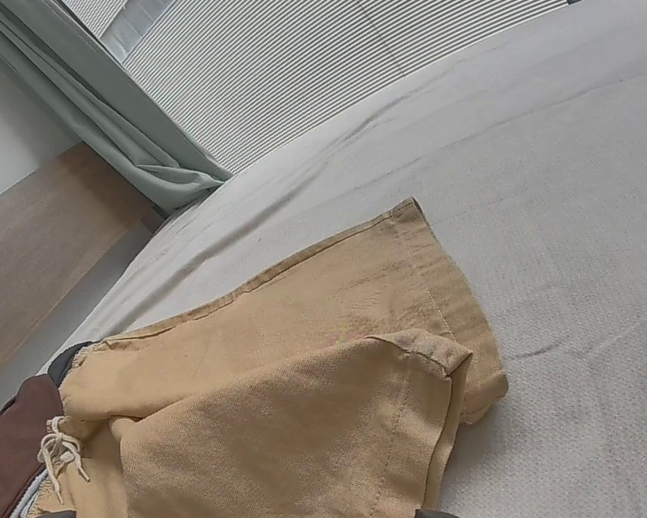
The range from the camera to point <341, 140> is 74.3 cm.
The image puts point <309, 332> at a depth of 24.2 cm.
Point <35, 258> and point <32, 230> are 9.9 cm apart.
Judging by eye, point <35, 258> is 89.0 cm from the camera.
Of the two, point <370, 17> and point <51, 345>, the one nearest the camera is point <51, 345>.
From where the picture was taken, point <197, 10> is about 102.3 cm away.
